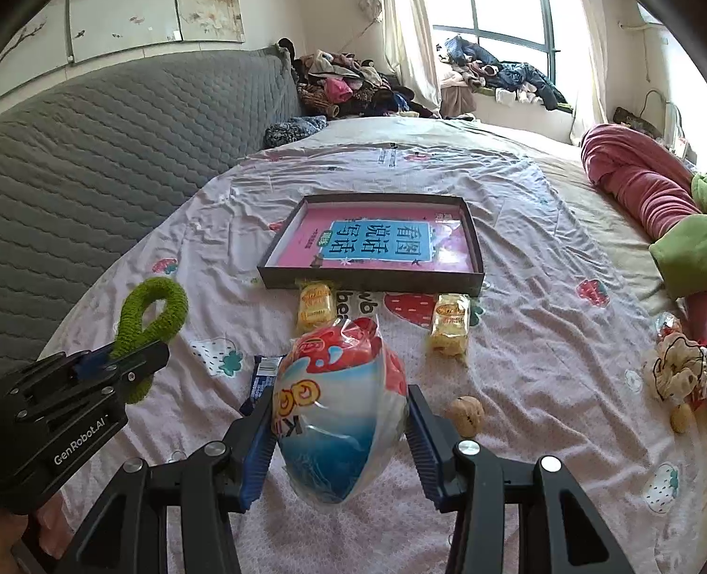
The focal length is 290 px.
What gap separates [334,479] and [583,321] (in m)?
0.367

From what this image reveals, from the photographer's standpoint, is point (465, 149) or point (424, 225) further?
point (465, 149)

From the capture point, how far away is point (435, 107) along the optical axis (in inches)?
78.55

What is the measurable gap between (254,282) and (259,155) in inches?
27.77

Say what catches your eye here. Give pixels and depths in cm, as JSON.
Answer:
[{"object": "blue wrapper", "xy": [263, 372], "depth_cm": 26.1}, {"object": "walnut", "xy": [464, 412], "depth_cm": 20.2}, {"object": "dark shallow tray", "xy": [369, 275], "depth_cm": 36.2}]

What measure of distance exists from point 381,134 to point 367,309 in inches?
40.70

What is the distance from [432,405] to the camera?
231mm

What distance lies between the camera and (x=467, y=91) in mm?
2044

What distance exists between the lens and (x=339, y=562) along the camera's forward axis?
135 millimetres

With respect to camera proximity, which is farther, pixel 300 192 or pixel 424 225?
pixel 300 192

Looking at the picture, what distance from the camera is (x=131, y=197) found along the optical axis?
0.595 m

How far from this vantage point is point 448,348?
0.264m

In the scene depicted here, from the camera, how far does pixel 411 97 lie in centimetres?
187.3

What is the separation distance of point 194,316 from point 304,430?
34.5cm

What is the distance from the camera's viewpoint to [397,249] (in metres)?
0.433

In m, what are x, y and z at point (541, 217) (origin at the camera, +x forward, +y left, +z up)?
(0.482, -0.376, 0.148)

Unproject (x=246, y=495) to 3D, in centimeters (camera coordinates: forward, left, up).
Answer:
(5.7, 2.7, -5.3)

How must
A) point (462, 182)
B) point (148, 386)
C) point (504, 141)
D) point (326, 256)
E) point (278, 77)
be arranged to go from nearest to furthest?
point (148, 386) → point (326, 256) → point (462, 182) → point (504, 141) → point (278, 77)
